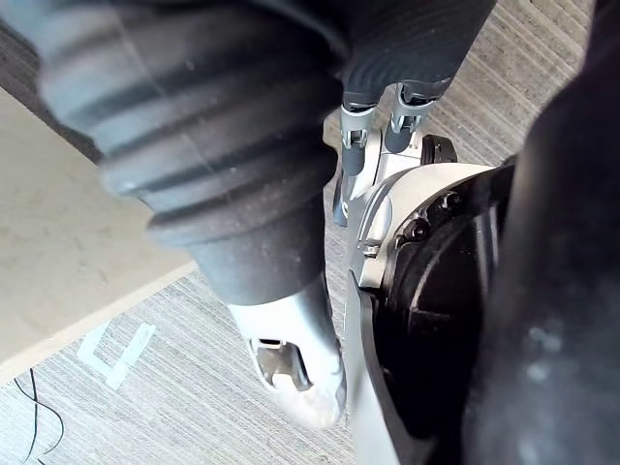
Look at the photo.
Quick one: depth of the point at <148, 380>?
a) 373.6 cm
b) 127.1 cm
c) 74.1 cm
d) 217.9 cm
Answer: c)
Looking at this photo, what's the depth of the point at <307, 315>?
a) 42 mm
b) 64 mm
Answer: b)
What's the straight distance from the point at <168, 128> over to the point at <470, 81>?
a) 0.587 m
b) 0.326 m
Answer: a)
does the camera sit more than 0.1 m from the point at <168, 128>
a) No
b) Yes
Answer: a)
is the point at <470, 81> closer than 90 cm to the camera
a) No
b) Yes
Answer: b)
